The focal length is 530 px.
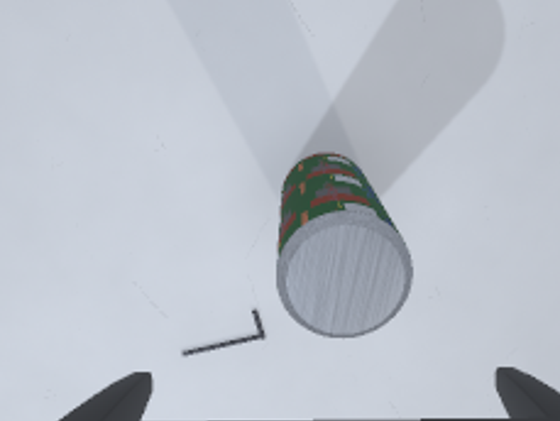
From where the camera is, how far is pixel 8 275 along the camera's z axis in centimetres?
34.7

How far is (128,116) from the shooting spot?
32.0 cm

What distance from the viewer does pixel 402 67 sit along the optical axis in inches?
12.16

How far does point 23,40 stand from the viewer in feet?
1.02

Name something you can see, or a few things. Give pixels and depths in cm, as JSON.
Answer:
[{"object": "can", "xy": [338, 250], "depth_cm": 19.6}, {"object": "hex key", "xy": [233, 341], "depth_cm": 35.3}]

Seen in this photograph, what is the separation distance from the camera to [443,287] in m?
0.34

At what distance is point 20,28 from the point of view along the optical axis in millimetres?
310

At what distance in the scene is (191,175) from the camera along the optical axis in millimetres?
328

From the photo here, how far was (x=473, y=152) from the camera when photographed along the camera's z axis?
32.0 centimetres
